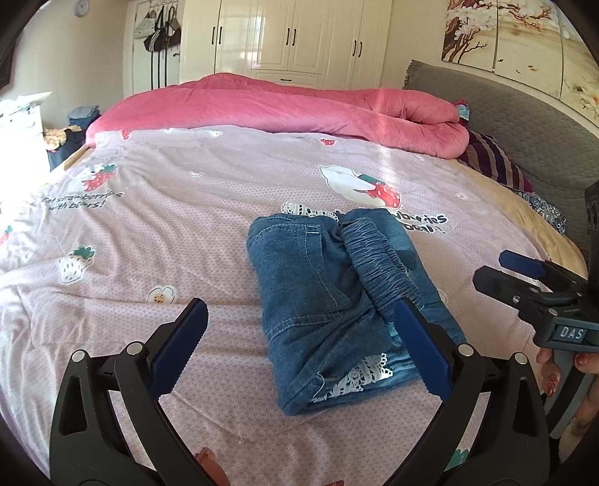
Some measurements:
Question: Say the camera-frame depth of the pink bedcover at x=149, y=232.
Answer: about 0.254 m

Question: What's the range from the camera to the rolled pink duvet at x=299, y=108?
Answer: about 0.586 m

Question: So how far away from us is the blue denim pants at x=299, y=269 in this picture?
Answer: about 0.174 m

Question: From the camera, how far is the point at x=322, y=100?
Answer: about 0.616 m

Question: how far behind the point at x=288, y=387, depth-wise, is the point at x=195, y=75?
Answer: about 1.713 m

